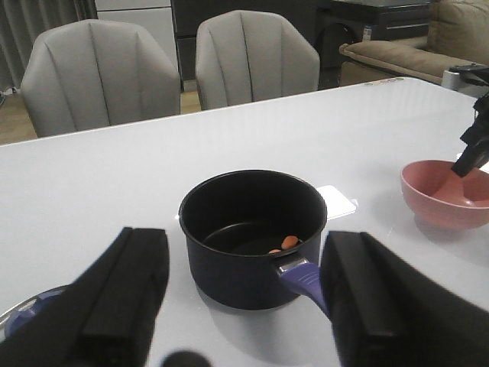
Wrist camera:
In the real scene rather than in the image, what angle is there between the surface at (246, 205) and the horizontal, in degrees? 85 deg
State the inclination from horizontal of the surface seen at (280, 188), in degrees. 85 deg
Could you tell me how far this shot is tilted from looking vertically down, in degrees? 58 deg
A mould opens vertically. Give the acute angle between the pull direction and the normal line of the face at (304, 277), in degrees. 28 deg
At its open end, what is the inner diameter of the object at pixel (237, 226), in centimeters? 15.1 cm
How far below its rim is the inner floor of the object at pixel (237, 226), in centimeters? 8.8 cm
